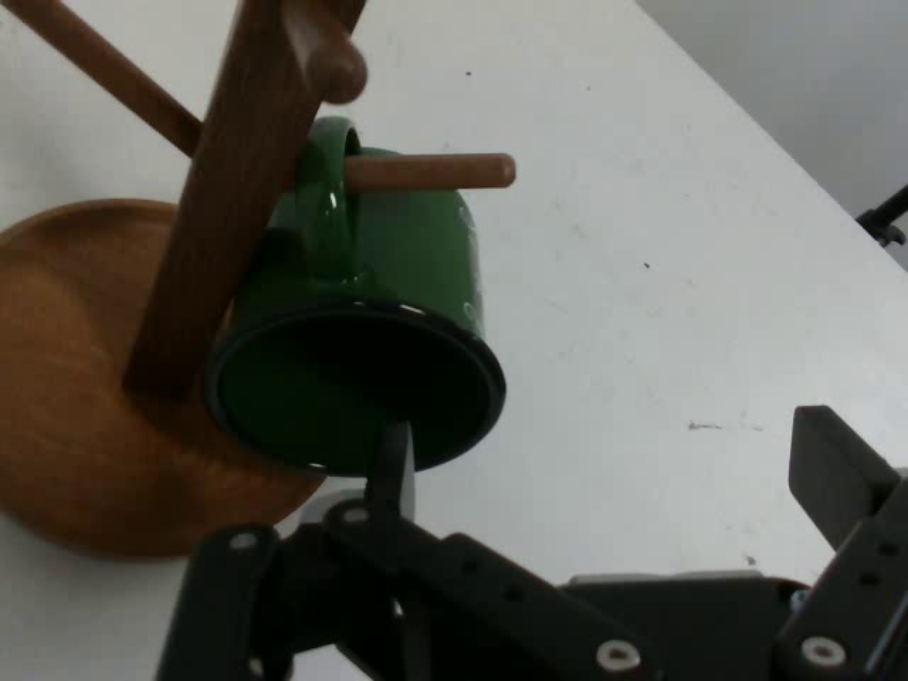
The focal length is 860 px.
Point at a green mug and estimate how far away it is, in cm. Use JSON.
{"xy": [355, 336], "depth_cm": 32.0}
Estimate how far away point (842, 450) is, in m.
0.157
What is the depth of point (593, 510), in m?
0.396
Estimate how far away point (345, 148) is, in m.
0.238
